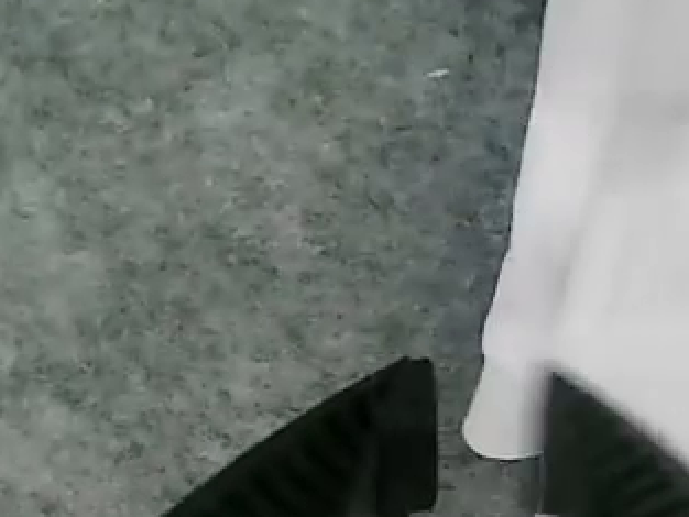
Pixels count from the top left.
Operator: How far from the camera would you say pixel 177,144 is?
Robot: 7.0 inches
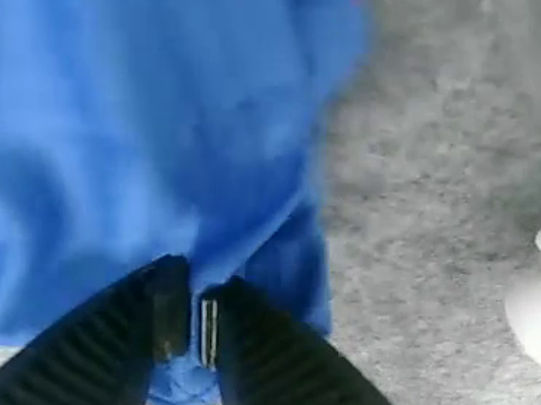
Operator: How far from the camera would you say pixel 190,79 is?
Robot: 4.8 inches
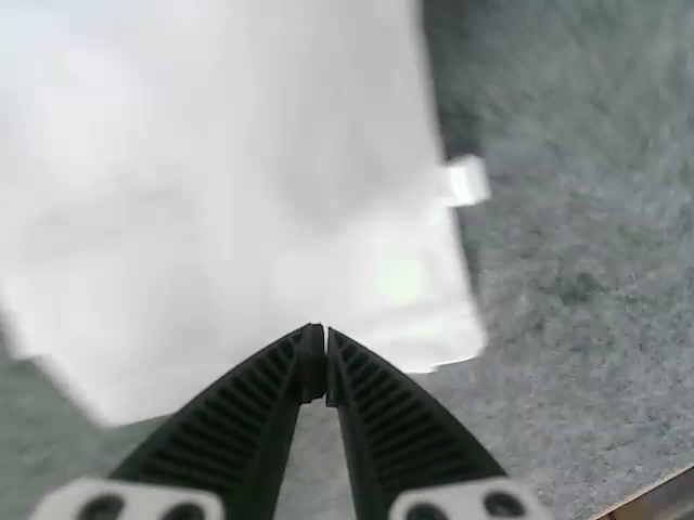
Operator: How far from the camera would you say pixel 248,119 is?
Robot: 6.1 inches
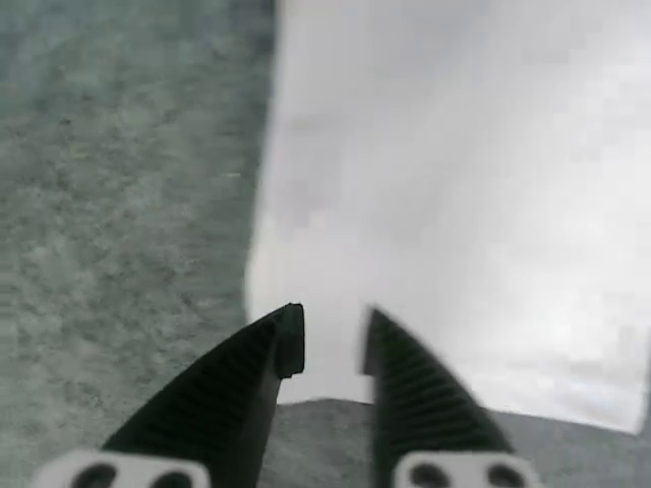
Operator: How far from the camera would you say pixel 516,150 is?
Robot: 6.2 inches
